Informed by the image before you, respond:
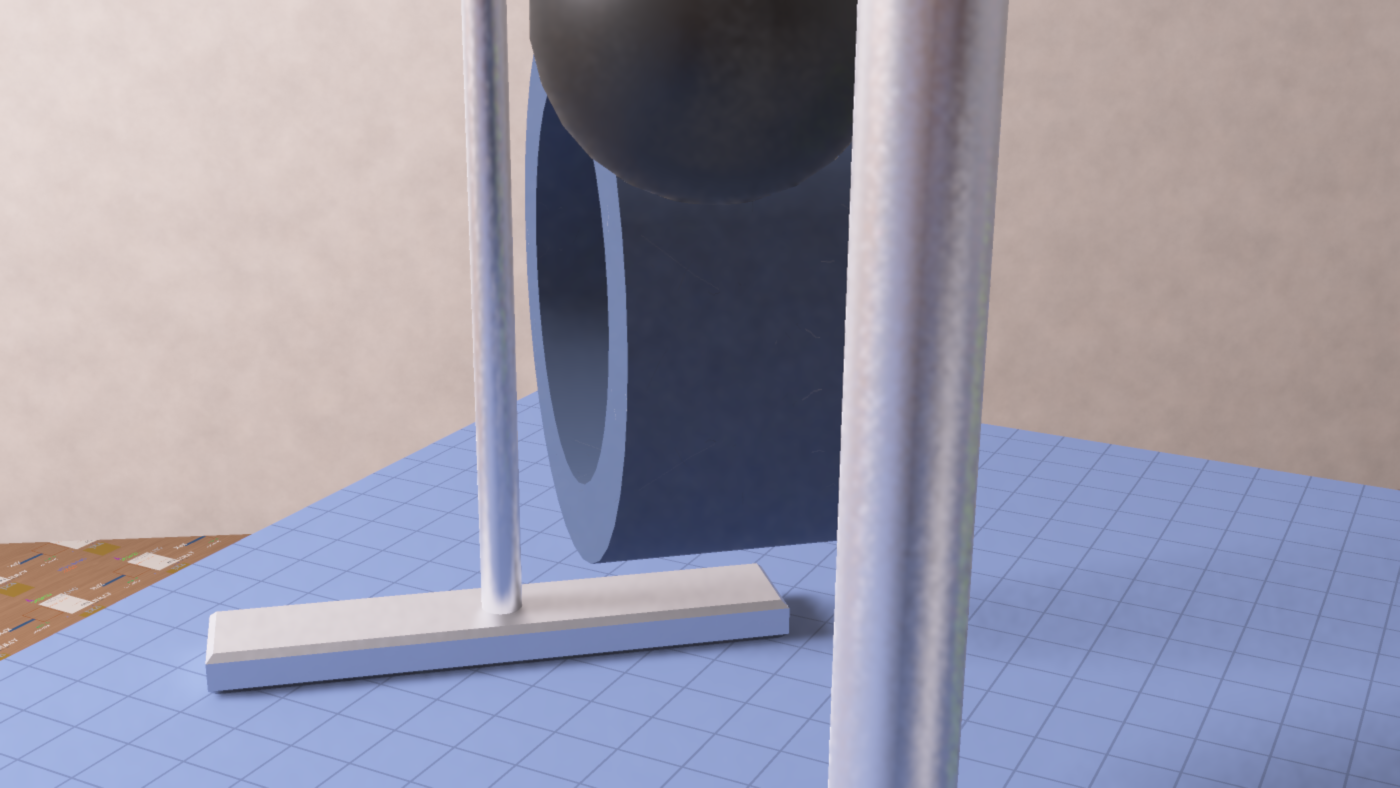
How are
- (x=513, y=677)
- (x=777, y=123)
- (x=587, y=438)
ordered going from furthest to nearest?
(x=513, y=677), (x=587, y=438), (x=777, y=123)

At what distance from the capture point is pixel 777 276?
0.870 ft

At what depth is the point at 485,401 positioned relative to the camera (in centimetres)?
44.3

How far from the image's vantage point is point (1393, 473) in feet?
9.346

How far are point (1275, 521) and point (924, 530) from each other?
18.40 inches

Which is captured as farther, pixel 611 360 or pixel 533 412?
pixel 533 412

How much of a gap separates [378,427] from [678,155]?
2.471 metres

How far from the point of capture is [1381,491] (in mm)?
592

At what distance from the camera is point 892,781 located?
0.458 ft

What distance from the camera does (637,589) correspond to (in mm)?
478

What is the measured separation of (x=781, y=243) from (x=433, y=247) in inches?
90.68

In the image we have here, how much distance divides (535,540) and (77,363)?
2.160m

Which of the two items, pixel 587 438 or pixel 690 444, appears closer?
pixel 690 444

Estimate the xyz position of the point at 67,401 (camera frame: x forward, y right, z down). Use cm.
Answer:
(252.4, -96.4, 1.1)

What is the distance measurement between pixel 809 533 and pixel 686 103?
0.141 meters

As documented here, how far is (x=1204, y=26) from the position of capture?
2.565 meters

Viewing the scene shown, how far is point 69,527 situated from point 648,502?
8.243 ft

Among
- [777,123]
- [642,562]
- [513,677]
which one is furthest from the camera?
[642,562]

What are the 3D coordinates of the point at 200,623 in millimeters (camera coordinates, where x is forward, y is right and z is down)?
(481, -145, 67)

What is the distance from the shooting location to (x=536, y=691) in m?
0.444

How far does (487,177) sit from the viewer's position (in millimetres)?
424

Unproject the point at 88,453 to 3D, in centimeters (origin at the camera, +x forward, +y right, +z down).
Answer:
(255.3, -94.2, 9.2)

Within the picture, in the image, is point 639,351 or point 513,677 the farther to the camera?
point 513,677
